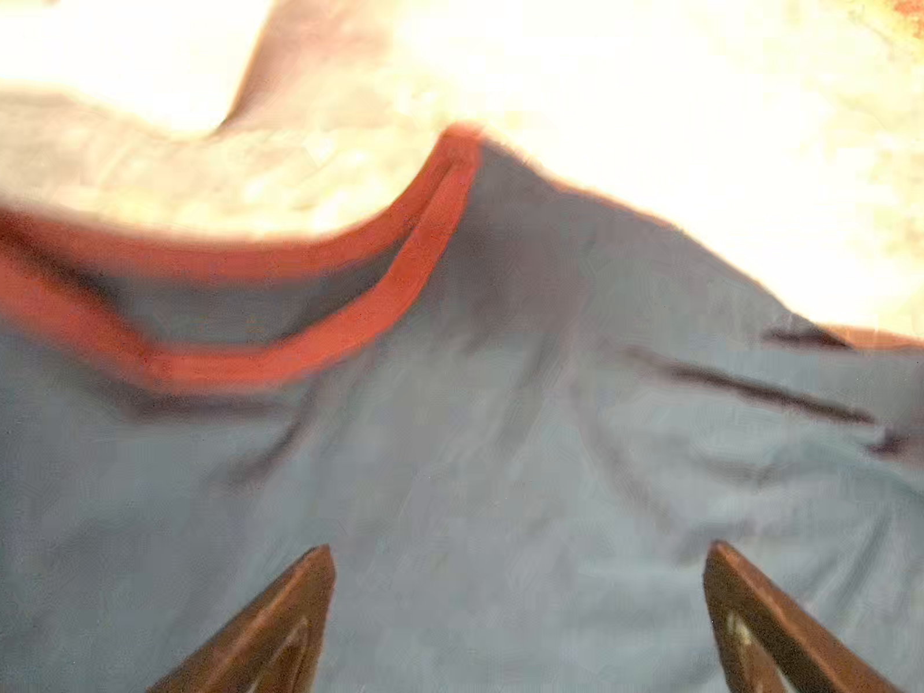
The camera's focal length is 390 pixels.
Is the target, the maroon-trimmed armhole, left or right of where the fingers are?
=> left
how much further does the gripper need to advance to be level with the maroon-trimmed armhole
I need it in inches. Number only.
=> 3.5
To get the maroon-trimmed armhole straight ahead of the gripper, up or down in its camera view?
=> up
